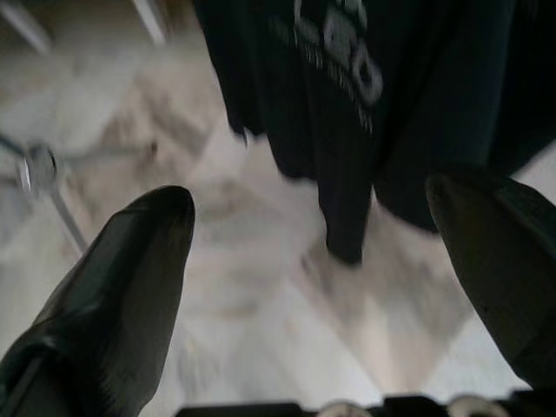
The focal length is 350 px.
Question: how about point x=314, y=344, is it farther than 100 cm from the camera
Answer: no

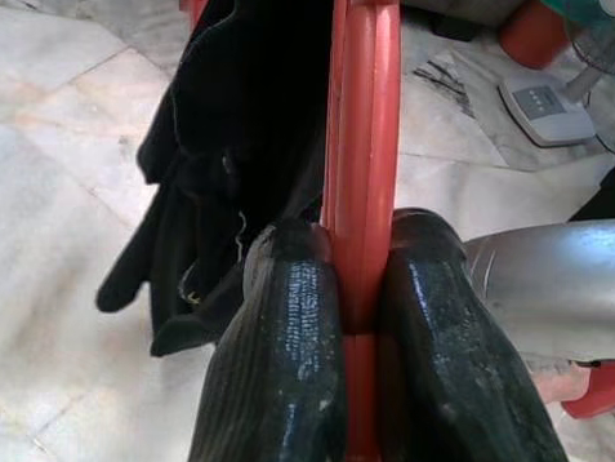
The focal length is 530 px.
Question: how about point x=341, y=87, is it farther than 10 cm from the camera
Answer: no

